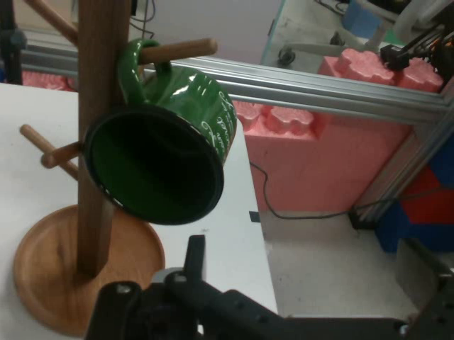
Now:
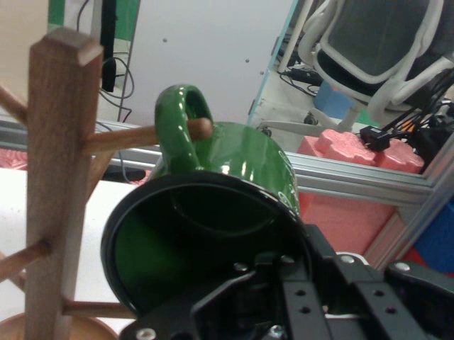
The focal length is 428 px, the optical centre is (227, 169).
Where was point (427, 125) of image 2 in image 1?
[450, 43]
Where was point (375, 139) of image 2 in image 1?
[394, 58]
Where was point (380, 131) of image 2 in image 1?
[400, 50]
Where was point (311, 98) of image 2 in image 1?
[339, 17]
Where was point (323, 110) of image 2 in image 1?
[350, 29]
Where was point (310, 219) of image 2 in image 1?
[326, 139]
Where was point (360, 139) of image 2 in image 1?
[380, 58]
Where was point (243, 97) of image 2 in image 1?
[263, 18]
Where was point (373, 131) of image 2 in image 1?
[393, 50]
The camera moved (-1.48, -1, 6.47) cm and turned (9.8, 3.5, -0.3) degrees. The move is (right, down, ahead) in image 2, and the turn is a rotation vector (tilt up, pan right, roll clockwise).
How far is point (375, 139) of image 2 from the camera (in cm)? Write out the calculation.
Match in image 1: (394, 58)
Lens distortion: small
Corrected for the turn = (394, 58) rotated by (-9.8, -3.5, 0.3) degrees = (361, 136)
Disparity in x = 361 − 375 = -14 px
Pixels from centre = 361 − 227 = 134 px
Depth = (focal length × move right − pixels from centre × move ahead) / disparity = (428 × (-1.48) − 134 × 6.47) / (-14) = (-633.44 − 866.98) / (-14) = -1500.42 / (-14) = 107.2 cm
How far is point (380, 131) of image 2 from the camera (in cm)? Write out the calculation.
Match in image 1: (400, 50)
Lens distortion: small
Corrected for the turn = (400, 50) rotated by (-9.8, -3.5, 0.3) degrees = (366, 129)
Disparity in x = 366 − 380 = -14 px
Pixels from centre = 366 − 227 = 139 px
Depth = (focal length × move right − pixels from centre × move ahead) / disparity = (428 × (-1.48) − 139 × 6.47) / (-14) = (-633.44 − 899.33) / (-14) = -1532.77 / (-14) = 109.5 cm
